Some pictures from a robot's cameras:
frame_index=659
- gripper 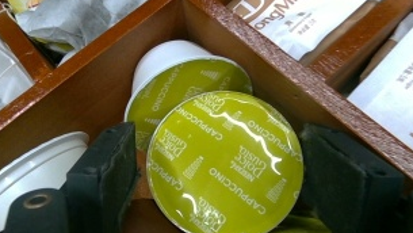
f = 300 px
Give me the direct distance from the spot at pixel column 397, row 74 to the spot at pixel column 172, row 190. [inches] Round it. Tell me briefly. Just about 3 inches.
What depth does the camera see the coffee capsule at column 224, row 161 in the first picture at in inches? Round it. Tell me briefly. Maybe 3 inches.
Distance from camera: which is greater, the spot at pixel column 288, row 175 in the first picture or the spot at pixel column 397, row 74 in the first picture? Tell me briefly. It's the spot at pixel column 397, row 74 in the first picture.
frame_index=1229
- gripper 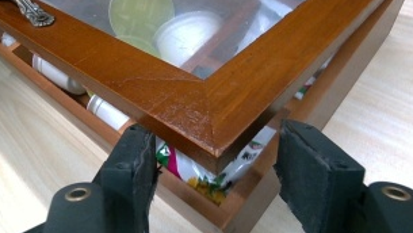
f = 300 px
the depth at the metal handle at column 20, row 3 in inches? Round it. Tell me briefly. Maybe 5 inches.
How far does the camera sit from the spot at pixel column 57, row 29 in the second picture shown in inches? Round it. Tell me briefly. Approximately 5 inches.
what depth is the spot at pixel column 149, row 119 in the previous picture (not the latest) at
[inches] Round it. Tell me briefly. Somewhere near 4 inches.
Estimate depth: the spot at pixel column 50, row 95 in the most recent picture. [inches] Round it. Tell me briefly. Roughly 6 inches.
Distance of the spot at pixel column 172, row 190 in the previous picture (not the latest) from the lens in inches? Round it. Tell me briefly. 3 inches.
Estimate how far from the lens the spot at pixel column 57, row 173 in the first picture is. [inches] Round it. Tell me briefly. Its depth is about 4 inches.
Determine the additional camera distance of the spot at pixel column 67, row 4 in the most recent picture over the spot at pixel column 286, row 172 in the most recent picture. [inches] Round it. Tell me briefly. Looks like 5 inches.
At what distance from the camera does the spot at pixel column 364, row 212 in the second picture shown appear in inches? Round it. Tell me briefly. That's 3 inches.
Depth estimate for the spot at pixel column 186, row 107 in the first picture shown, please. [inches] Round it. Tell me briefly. 4 inches or so.
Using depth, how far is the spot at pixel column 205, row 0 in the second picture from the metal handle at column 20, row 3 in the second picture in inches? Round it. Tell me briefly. Roughly 4 inches.
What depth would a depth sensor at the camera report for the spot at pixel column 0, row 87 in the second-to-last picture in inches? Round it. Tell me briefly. About 5 inches from the camera.
